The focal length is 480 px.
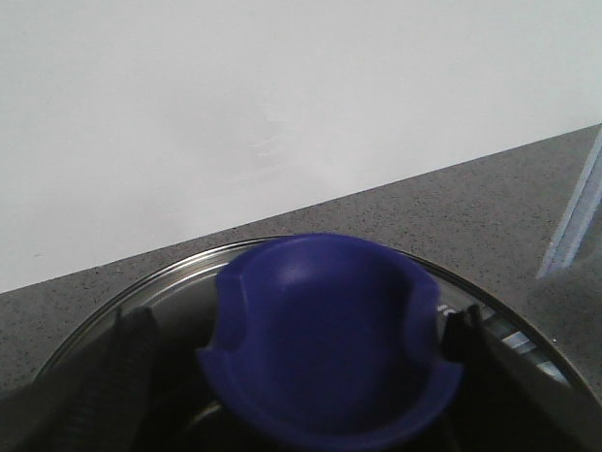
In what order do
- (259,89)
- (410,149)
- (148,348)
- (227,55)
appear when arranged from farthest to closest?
(410,149) → (259,89) → (227,55) → (148,348)

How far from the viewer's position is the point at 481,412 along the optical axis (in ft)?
0.300

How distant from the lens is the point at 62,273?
0.379m

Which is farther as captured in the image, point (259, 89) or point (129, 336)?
point (259, 89)

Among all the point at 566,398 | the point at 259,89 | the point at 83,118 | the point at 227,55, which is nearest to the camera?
the point at 566,398

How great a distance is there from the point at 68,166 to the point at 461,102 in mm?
367

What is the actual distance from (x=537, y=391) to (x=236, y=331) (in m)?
0.061

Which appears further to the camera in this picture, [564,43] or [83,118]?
[564,43]

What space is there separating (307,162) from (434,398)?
1.147 feet

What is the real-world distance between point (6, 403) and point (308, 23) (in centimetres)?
34.1

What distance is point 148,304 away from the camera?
0.577ft

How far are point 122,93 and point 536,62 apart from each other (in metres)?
0.417

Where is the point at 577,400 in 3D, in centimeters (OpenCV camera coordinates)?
(4.4, 2.8, 7.8)

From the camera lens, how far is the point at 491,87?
1.607 feet

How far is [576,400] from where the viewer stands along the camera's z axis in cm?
7.8

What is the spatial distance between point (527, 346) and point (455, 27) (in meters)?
0.351

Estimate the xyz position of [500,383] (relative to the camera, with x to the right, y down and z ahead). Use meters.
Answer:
(0.035, 0.028, 0.086)

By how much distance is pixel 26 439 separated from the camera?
0.217 feet

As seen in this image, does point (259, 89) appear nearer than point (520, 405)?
No

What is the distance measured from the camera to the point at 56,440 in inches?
2.72

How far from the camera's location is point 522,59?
0.489 metres

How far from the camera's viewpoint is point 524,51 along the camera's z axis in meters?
0.484

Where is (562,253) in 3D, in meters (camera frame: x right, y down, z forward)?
(0.234, 0.024, 0.431)
